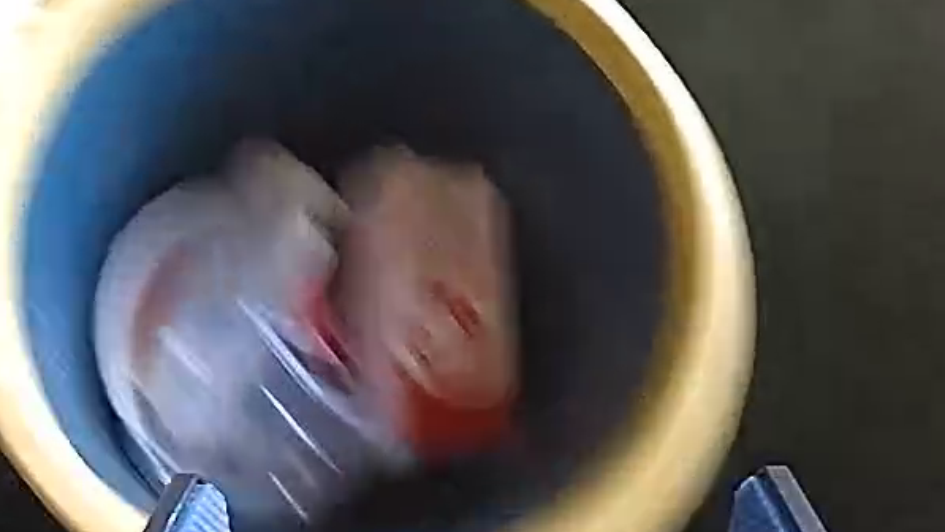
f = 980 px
How broad is the white-and-red wrapper near <437, 290>?
7.4 cm.
What's your best estimate of how long the white-and-red wrapper near <437, 290> is?
12.0 cm.
Compute the depth of the bin near <350, 266> in camera coordinates.
38.8 cm.
depth of the white-and-red wrapper near <437, 290>
37.4 cm.
